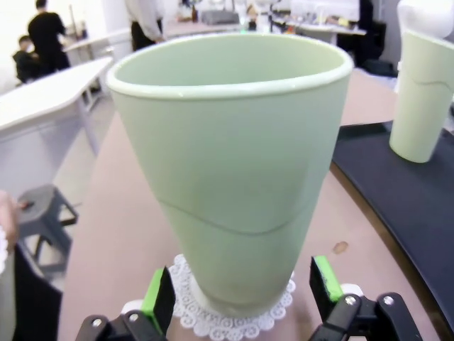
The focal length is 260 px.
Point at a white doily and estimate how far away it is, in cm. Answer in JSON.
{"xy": [207, 323], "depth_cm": 15.9}
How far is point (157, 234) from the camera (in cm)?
22.6
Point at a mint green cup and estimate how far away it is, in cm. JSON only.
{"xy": [230, 116], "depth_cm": 6.0}
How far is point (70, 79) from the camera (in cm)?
82.4
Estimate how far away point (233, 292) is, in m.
0.13
